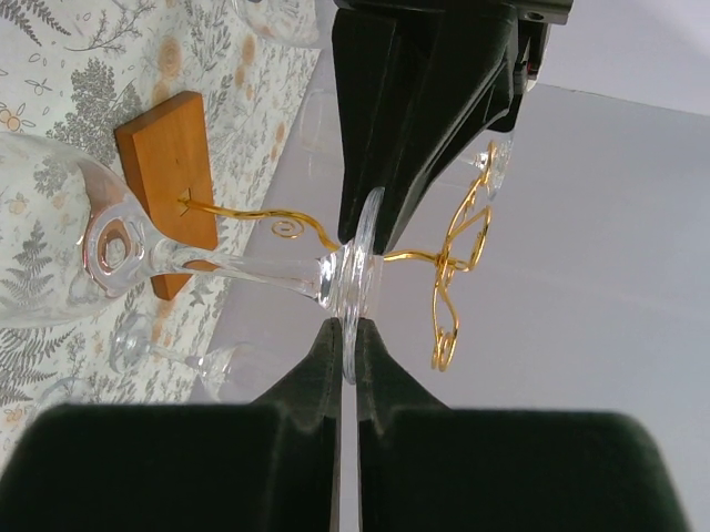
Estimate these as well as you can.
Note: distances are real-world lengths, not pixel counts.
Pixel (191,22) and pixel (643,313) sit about 78.6 centimeters from each other.
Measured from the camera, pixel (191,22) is 45.4 centimeters away.
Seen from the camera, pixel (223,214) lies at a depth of 49.1 centimeters.
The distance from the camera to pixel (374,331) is 12.7 centimeters.
